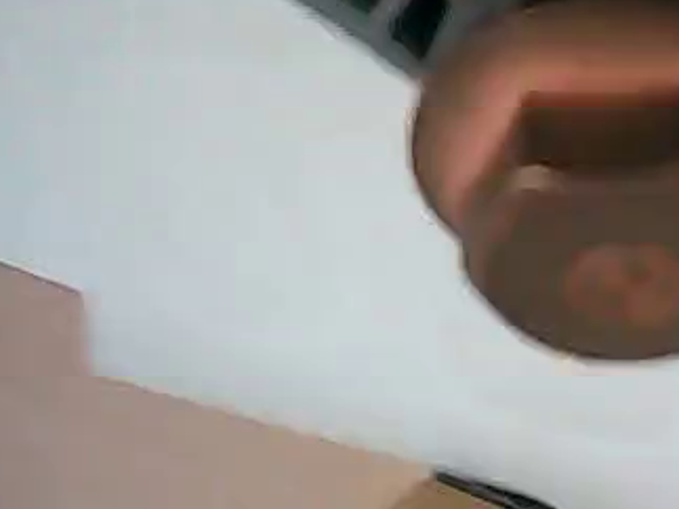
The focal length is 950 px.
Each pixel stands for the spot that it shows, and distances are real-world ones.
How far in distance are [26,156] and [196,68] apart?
6.1cm

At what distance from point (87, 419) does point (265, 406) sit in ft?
0.19

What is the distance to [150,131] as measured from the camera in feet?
0.95

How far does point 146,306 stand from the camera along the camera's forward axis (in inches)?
12.02

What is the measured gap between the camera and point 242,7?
0.27 meters

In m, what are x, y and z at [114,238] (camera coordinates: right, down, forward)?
(-0.070, -0.005, 0.301)

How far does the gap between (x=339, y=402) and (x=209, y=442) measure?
4.3cm

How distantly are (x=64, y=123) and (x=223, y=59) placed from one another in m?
0.05

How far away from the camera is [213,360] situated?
0.30m

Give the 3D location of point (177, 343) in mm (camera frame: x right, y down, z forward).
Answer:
(-52, 29, 307)

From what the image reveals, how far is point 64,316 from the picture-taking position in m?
0.29

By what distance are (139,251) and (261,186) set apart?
4.6 cm

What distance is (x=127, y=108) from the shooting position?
289 mm

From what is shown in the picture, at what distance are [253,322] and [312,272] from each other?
1.01 inches

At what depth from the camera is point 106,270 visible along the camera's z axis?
305 millimetres

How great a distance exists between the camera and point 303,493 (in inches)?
11.75

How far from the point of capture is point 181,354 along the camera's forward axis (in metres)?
0.31

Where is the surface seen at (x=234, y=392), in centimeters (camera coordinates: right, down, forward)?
(-3.4, 4.4, 30.6)
